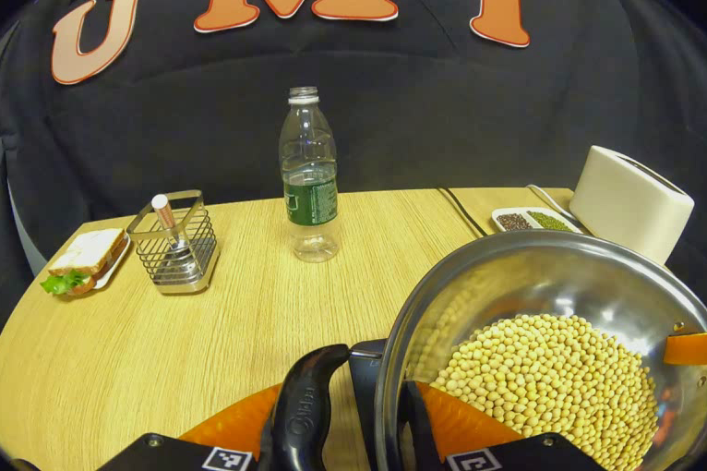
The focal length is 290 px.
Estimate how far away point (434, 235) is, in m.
0.39
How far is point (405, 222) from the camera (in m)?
0.42
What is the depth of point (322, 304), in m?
0.28
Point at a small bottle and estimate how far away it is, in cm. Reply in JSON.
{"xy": [305, 137], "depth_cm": 25.1}
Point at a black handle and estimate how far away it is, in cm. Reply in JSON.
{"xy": [301, 418], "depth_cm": 8.7}
